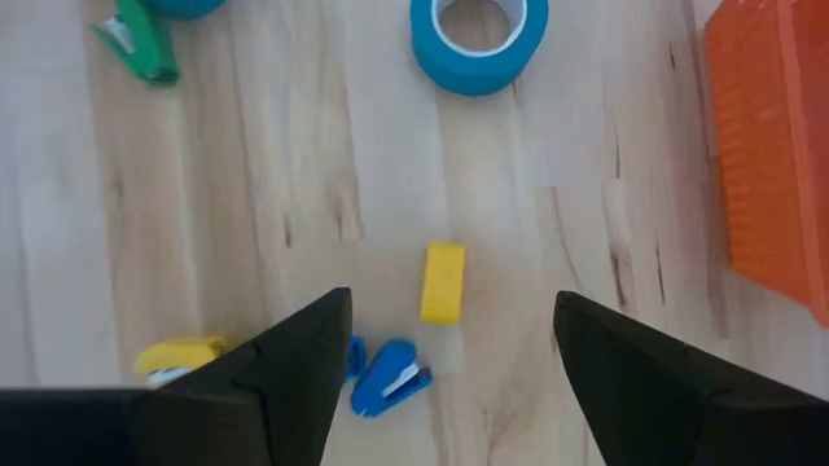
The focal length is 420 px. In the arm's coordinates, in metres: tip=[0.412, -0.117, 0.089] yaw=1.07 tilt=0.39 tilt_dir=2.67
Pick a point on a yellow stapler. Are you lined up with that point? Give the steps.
Yellow stapler: pixel (442, 281)
Where the gripper would land: (440, 280)
Offset right in the picture ≈ 0.001 m
Offset up in the picture ≈ 0.000 m
Picture right, in the arm's axes = (cos(yaw), sin(yaw)) = (cos(1.07), sin(1.07)) = (0.480, 0.877)
Picture up, in the arm's axes = (-sin(yaw), cos(yaw)) = (-0.877, 0.480)
Move = offset right * picture right + offset up * picture up = 0.001 * (0.480, 0.877) + 0.000 * (-0.877, 0.480) = (0.000, 0.001) m
Goal = tip + move = (0.412, -0.117) + (0.000, 0.001) = (0.412, -0.116) m
Length of the move = sqrt(0.000^2 + 0.001^2) = 0.001 m
Lined up (within 0.02 m)? 0.001 < 0.02, so yes
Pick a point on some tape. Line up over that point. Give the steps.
Tape: pixel (478, 38)
Where the gripper would land: (440, 280)
Offset right in the picture ≈ 0.020 m
Offset up in the picture ≈ 0.119 m
Picture right, in the arm's axes = (cos(yaw), sin(yaw)) = (cos(1.07), sin(1.07)) = (0.480, 0.877)
Picture up, in the arm's axes = (-sin(yaw), cos(yaw)) = (-0.877, 0.480)
Move = offset right * picture right + offset up * picture up = 0.020 * (0.480, 0.877) + 0.119 * (-0.877, 0.480) = (-0.095, 0.075) m
Goal = tip + move = (0.412, -0.117) + (-0.095, 0.075) = (0.317, -0.042) m
Length of the move = sqrt((-0.095)^2 + 0.075^2) = 0.121 m
Lined up before moving (within 0.02 m)? 0.121 >= 0.02, so no
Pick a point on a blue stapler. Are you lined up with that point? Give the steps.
Blue stapler: pixel (387, 377)
Where the gripper would land: (440, 280)
Offset right in the picture ≈ -0.023 m
Offset up in the picture ≈ -0.045 m
Picture right, in the arm's axes = (cos(yaw), sin(yaw)) = (cos(1.07), sin(1.07)) = (0.480, 0.877)
Picture up, in the arm's axes = (-sin(yaw), cos(yaw)) = (-0.877, 0.480)
Move = offset right * picture right + offset up * picture up = -0.023 * (0.480, 0.877) + (-0.045) * (-0.877, 0.480) = (0.028, -0.042) m
Goal = tip + move = (0.412, -0.117) + (0.028, -0.042) = (0.440, -0.159) m
Length of the move = sqrt(0.028^2 + (-0.042)^2) = 0.050 m
Lined up (within 0.02 m)? 0.050 >= 0.02, so no
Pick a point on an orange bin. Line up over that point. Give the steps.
Orange bin: pixel (777, 154)
Where the gripper would land: (440, 280)
Offset right in the picture ≈ 0.131 m
Offset up in the picture ≈ 0.051 m
Picture right, in the arm's axes = (cos(yaw), sin(yaw)) = (cos(1.07), sin(1.07)) = (0.480, 0.877)
Picture up, in the arm's axes = (-sin(yaw), cos(yaw)) = (-0.877, 0.480)
Move = offset right * picture right + offset up * picture up = 0.131 * (0.480, 0.877) + 0.051 * (-0.877, 0.480) = (0.018, 0.139) m
Goal = tip + move = (0.412, -0.117) + (0.018, 0.139) = (0.430, 0.022) m
Length of the move = sqrt(0.018^2 + 0.139^2) = 0.140 m
Lined up before moving (within 0.02 m)? 0.140 >= 0.02, so no
